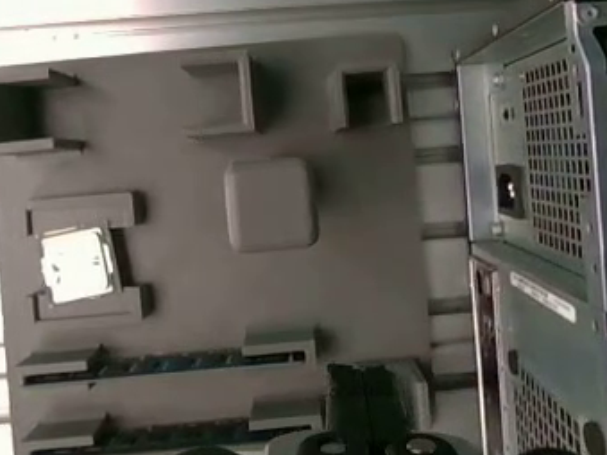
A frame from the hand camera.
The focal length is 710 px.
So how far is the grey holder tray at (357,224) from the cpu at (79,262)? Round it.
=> Roughly 14 centimeters.
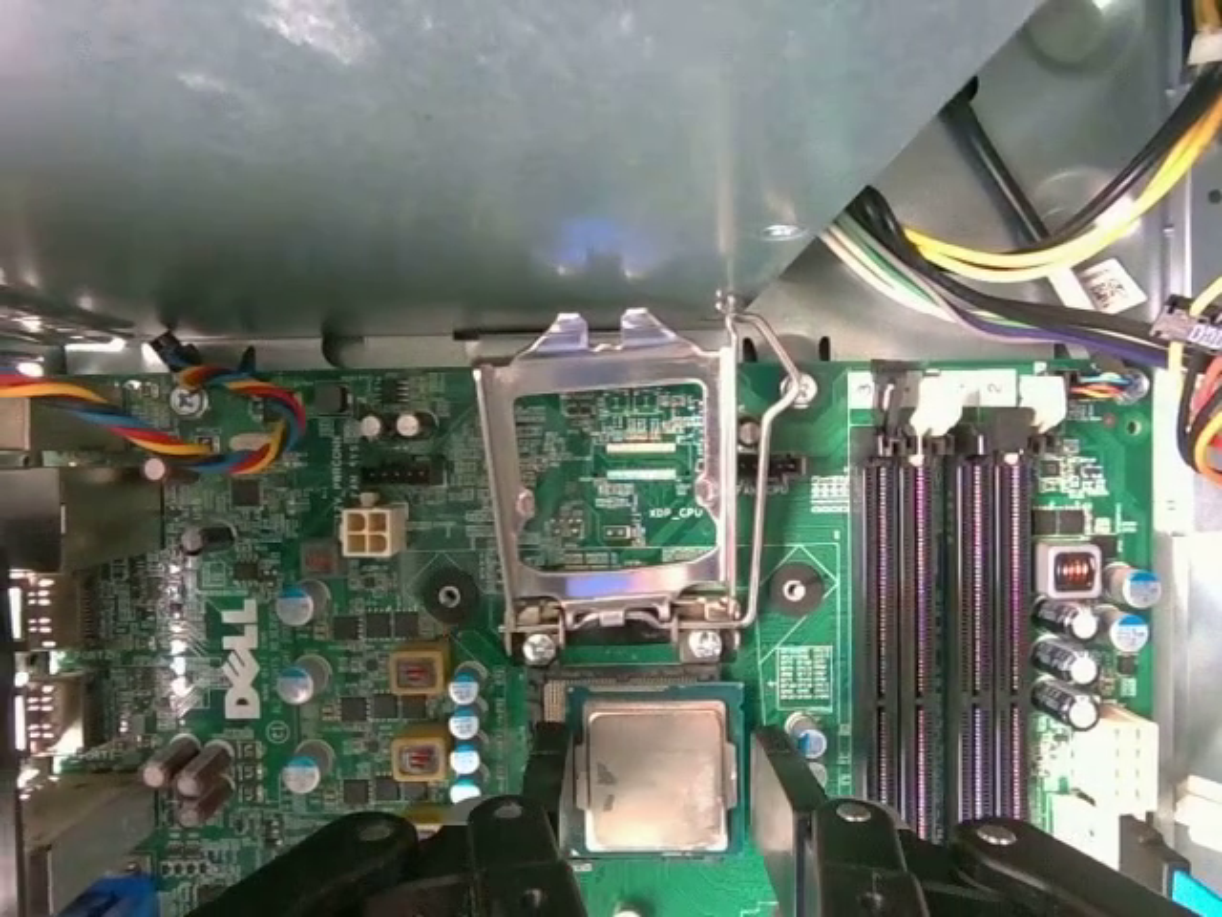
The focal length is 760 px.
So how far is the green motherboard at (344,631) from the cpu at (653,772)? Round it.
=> Roughly 7 centimeters.
